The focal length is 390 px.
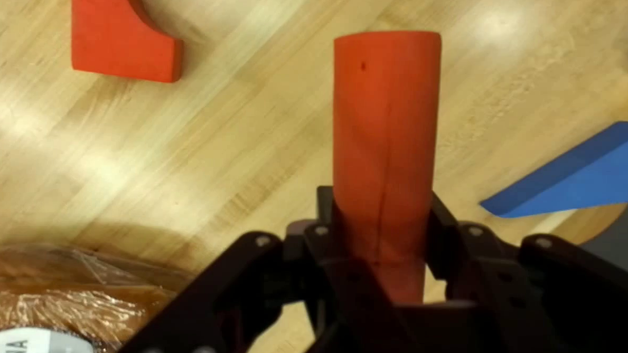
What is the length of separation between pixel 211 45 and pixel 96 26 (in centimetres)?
8.7

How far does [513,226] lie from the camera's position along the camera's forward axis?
1.412ft

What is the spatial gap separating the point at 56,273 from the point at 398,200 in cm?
34.5

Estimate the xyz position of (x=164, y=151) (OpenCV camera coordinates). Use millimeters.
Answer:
(-138, -23, 354)

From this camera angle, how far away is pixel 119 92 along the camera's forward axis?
33.3 cm

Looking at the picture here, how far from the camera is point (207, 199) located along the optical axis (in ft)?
1.232

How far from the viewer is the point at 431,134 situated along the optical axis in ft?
0.438

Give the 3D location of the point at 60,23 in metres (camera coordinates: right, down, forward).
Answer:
(-0.205, -0.124, 0.310)

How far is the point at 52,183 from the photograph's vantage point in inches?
13.79

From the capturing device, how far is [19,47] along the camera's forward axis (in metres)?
0.311

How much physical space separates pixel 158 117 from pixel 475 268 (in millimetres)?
309

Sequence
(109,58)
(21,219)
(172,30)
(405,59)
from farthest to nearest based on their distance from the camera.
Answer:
(21,219)
(172,30)
(109,58)
(405,59)

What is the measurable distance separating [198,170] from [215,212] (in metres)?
0.046

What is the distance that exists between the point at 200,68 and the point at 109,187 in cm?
14.1

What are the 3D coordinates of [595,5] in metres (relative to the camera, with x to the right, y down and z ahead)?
(0.261, -0.159, 0.362)

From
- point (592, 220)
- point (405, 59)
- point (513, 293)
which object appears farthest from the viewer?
point (592, 220)

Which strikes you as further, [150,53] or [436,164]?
[436,164]

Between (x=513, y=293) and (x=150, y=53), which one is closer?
(x=513, y=293)

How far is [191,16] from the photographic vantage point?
321 millimetres

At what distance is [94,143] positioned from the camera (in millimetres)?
344

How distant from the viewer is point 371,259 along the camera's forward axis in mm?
140

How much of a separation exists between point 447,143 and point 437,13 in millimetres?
122

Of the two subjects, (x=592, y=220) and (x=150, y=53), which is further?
(x=592, y=220)
